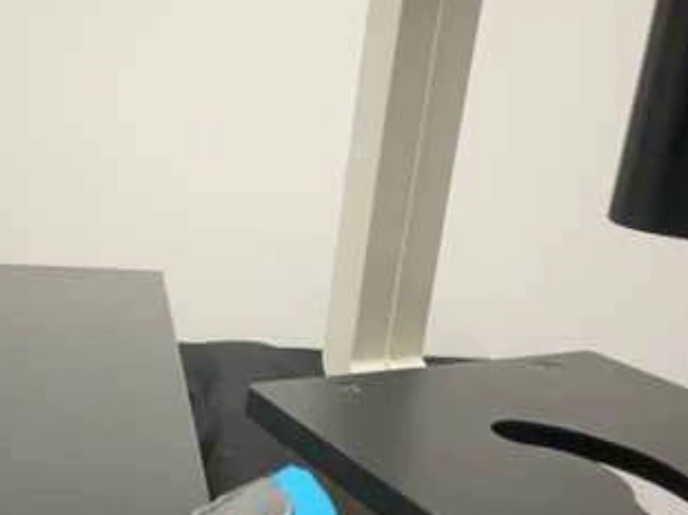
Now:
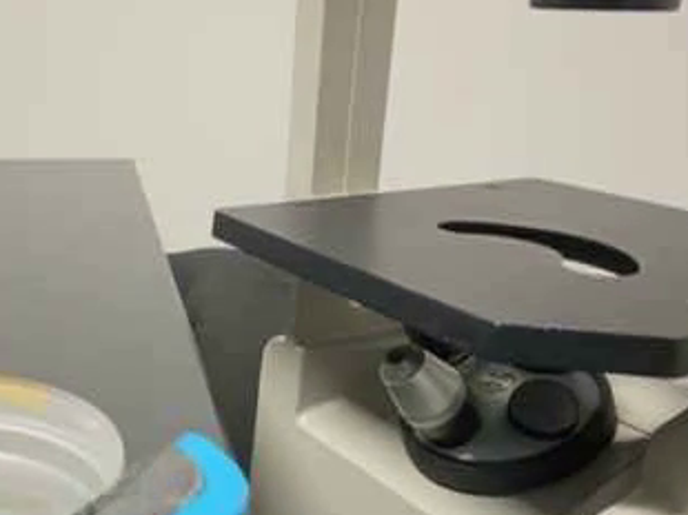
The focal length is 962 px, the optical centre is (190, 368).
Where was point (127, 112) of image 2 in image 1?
[162, 199]
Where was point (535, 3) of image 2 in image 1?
[614, 219]
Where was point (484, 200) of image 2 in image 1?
[541, 386]
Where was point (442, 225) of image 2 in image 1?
[496, 426]
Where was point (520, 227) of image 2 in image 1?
[583, 436]
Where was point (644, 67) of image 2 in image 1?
out of view
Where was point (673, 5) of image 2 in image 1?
out of view
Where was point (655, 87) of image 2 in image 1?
out of view
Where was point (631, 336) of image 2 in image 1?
out of view
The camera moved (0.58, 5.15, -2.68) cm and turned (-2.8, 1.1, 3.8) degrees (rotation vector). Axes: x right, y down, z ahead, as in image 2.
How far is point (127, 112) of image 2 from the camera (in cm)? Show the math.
In image 1: (162, 199)
Lens distortion: small
Corrected for the turn = (162, 199) rotated by (2.8, -1.1, -3.8) degrees = (130, 153)
Parallax in y = 153 - 112 = 41 px
Pixels from centre = 153 - 368 = -215 px
Depth = (focal length · move down - pixels from centre · move ahead) / parallax = (962 · 5.15 - (-215) · (-2.68)) / 41 = (4954.3 - 576.2) / 41 = 4378.1 / 41 = 106.8 cm
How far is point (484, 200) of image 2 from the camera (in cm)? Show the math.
In image 1: (541, 386)
Lens distortion: small
Corrected for the turn = (541, 386) rotated by (2.8, -1.1, -3.8) degrees = (519, 316)
Parallax in y = 316 - 200 = 116 px
Pixels from centre = 316 - 368 = -52 px
Depth = (focal length · move down - pixels from centre · move ahead) / parallax = (962 · 5.15 - (-52) · (-2.68)) / 116 = (4954.3 - 139.36) / 116 = 4814.94 / 116 = 41.5 cm
